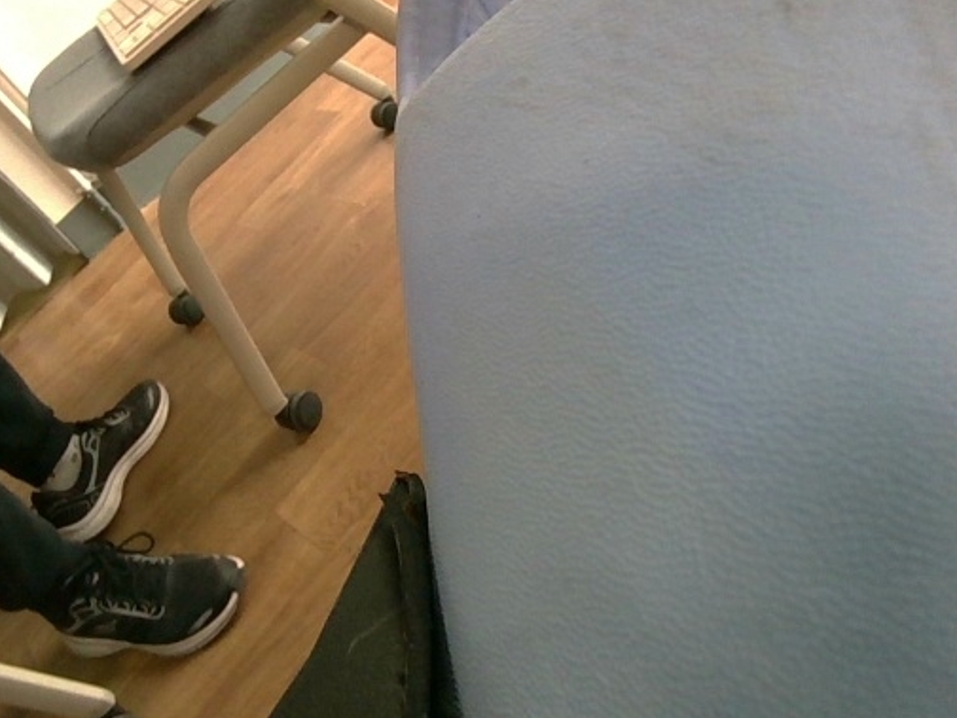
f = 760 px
Operator: I want to know how far the grey sneaker at [163, 605] is from the camera. Round it. Write numbers in words.
Robot: Seventy-eight centimetres.
Operator: Measure longest side of the grey sneaker at [163, 605]. Round it. Write numbers in words.
Robot: Eighteen centimetres.
Operator: What width must the gripper clear to close on the grey sneaker at [163, 605]? Round it. Write numbers in words.
Robot: Nine centimetres.
